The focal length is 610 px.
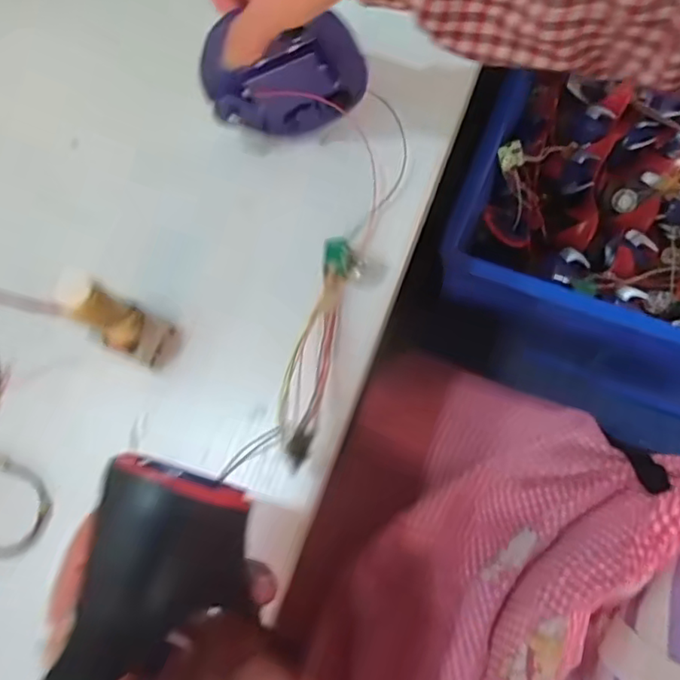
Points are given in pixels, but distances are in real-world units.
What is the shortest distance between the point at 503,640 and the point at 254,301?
0.288 meters

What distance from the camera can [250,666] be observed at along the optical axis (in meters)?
0.277

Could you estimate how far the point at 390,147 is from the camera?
429 millimetres

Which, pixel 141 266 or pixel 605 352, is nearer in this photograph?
pixel 141 266

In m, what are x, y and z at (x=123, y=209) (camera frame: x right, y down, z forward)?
(-0.155, -0.096, 0.441)

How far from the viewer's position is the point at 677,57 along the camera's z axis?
0.277 metres

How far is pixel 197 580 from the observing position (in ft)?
0.769

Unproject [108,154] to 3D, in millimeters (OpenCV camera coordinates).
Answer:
(-171, -139, 449)

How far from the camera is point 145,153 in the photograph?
1.462ft

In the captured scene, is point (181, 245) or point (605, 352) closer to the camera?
point (181, 245)

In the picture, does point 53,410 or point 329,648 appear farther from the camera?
point 329,648

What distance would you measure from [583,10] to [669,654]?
292 mm

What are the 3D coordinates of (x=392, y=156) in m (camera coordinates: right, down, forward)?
(0.039, -0.136, 0.430)

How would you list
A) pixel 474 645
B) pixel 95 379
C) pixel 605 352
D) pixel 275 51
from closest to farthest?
pixel 275 51 → pixel 95 379 → pixel 474 645 → pixel 605 352

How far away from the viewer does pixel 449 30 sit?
1.040 feet

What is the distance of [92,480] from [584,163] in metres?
0.598

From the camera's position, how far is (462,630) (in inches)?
19.01

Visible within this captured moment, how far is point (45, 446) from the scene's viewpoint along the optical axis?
409mm

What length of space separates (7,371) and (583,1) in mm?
410

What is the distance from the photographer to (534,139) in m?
0.706

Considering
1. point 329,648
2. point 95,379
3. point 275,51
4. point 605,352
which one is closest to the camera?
point 275,51

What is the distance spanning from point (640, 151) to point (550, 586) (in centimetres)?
51.4

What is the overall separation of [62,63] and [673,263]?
627mm
